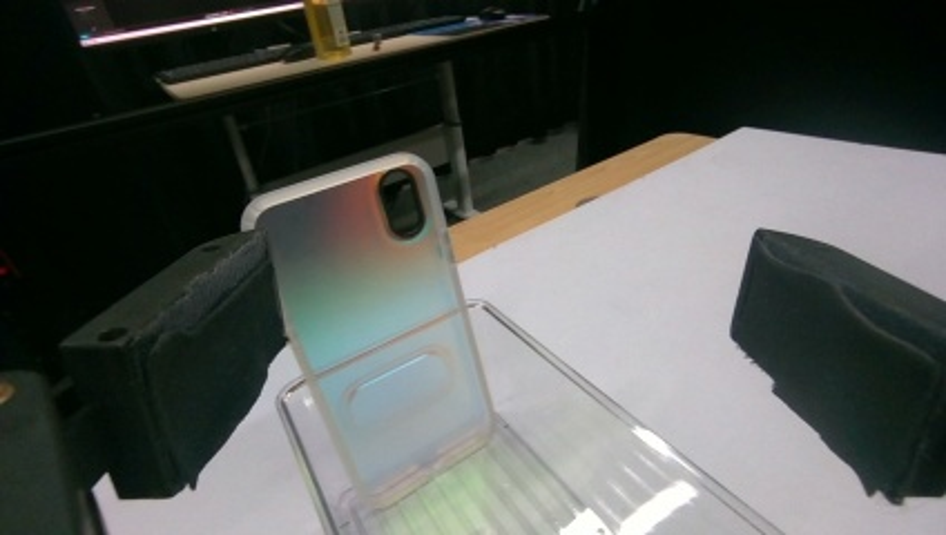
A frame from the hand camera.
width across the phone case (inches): 2.9
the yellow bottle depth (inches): 43.8
